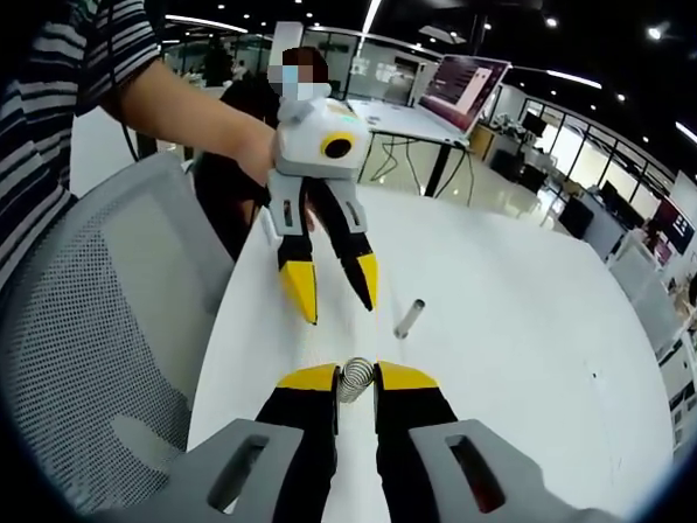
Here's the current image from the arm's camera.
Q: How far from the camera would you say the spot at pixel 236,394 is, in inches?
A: 7.4 inches
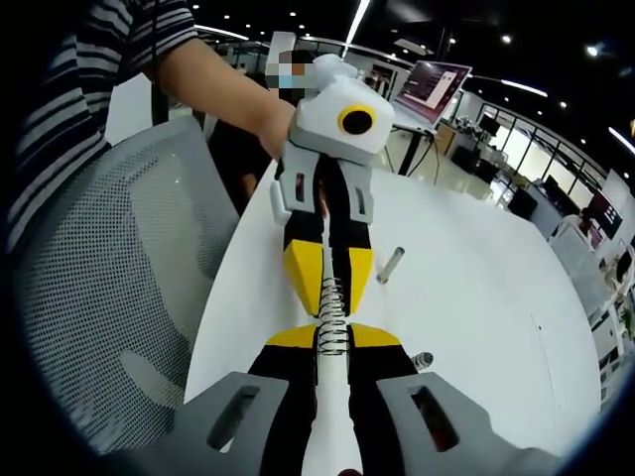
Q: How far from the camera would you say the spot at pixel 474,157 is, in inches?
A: 141.1 inches
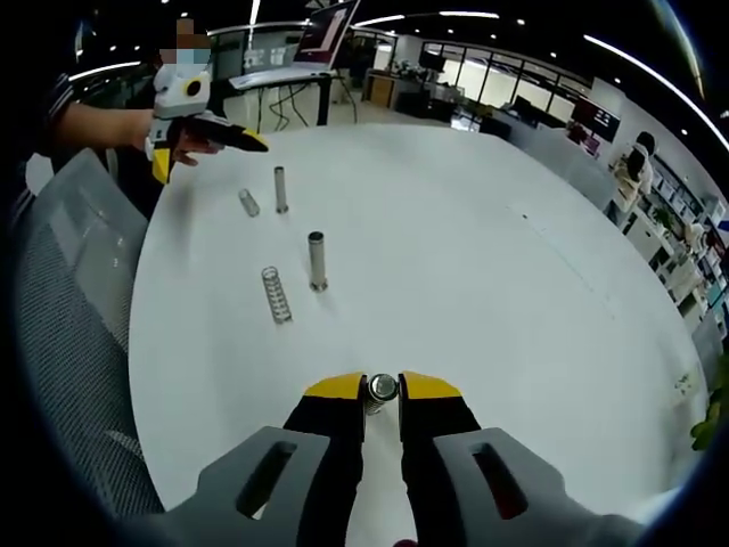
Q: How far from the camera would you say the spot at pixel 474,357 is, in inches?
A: 7.2 inches
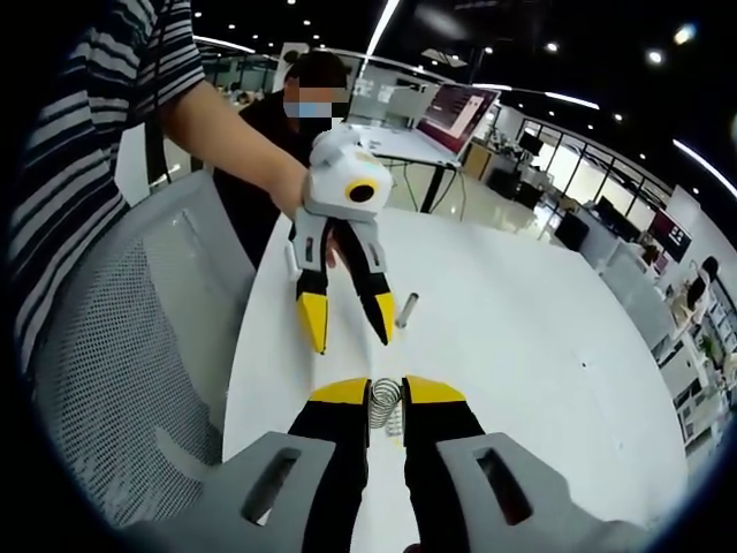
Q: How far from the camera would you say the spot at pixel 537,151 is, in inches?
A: 138.4 inches
